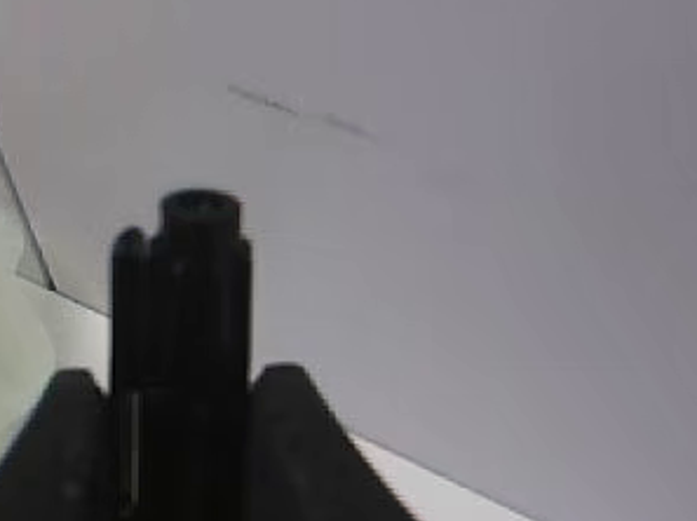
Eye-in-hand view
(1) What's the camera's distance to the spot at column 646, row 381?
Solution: roughly 12.5 in
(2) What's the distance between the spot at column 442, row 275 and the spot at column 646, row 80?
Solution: roughly 4.0 in
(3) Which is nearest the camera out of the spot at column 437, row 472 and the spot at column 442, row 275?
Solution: the spot at column 442, row 275
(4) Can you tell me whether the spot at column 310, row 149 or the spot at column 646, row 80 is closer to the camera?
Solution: the spot at column 646, row 80
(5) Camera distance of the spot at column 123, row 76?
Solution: roughly 13.1 in
